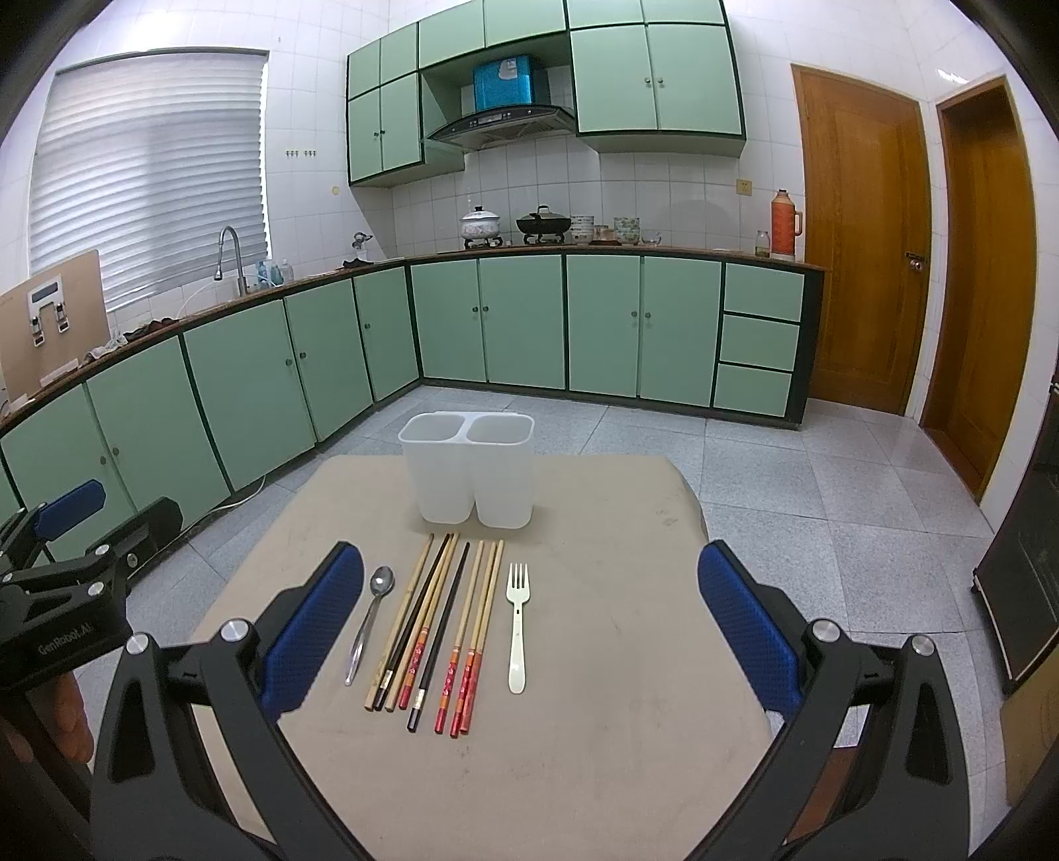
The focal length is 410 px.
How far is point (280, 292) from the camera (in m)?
1.377
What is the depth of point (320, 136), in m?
1.754
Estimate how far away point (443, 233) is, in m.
2.482
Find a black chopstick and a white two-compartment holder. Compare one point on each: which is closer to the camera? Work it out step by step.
Black chopstick: at (410, 623), depth ≈ 35.3 cm
White two-compartment holder: at (464, 461), depth ≈ 44.8 cm
Depths: 35.3 < 44.8
Closer: black chopstick
